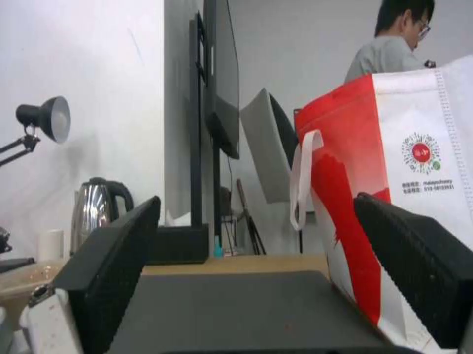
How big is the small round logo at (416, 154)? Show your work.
Actual size ≈ 4.9 cm
Edges: (403, 156), (439, 151)
Apparent size = sqrt((439 - 403)^2 + (156 - 151)^2) = 36 px
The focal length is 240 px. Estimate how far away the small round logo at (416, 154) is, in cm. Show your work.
Depth = focal length * actual size / apparent size = 240 * 4.9 / 36 = 32.7 cm
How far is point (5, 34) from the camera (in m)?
1.03
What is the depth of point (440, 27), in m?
2.94
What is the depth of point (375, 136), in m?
0.36
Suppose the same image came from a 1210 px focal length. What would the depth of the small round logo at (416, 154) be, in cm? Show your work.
Depth = focal length * actual size / apparent size = 1210 * 4.9 / 36 = 164.7 cm
